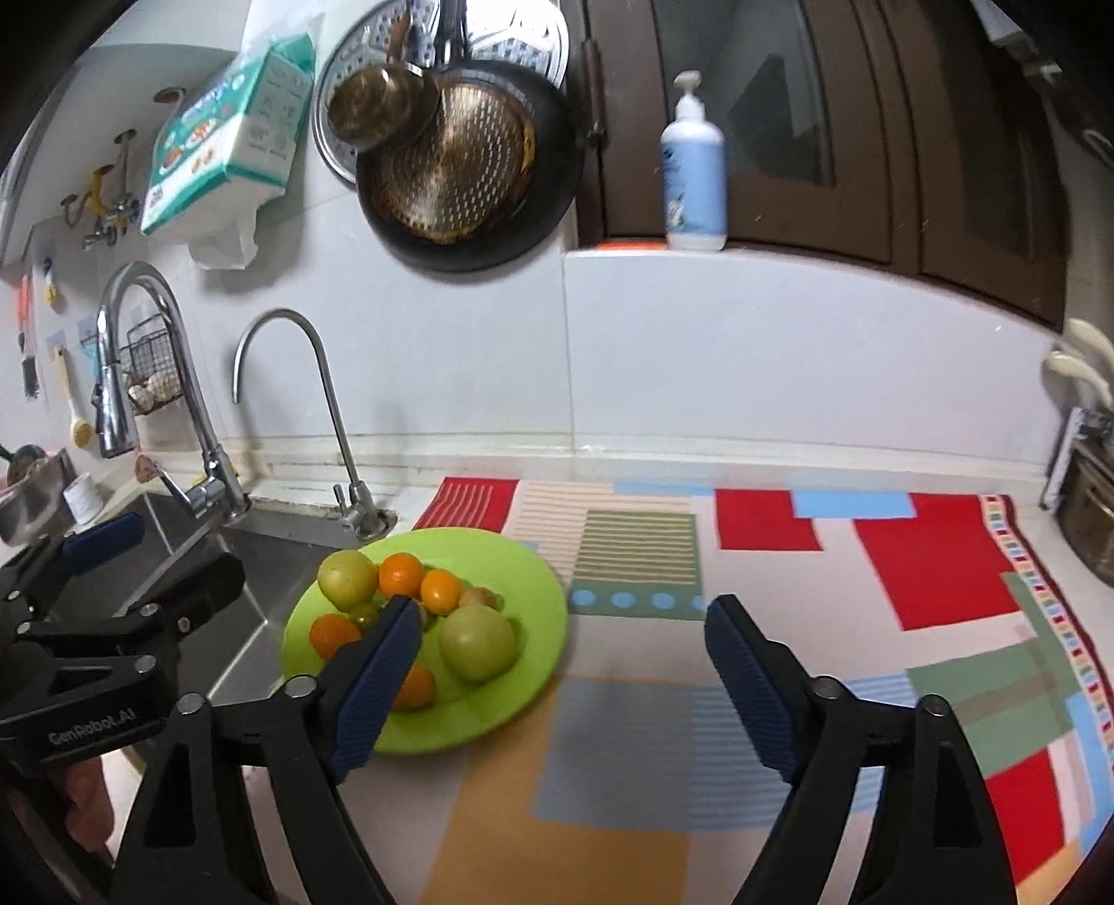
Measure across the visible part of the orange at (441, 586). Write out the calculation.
Actual span ~ 3.5 cm
Endpoints: (441, 569), (441, 615)
Span in pixels = 615 - 569 = 46 px
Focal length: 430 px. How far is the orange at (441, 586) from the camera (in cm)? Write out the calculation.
Distance from the camera = focal length * actual span / span in pixels = 430 * 3.5 / 46 = 32.7 cm
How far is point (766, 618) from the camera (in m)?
0.29
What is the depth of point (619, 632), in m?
0.30
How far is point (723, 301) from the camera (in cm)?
35.8
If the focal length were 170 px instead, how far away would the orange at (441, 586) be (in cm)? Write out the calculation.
Distance from the camera = focal length * actual span / span in pixels = 170 * 3.5 / 46 = 12.9 cm
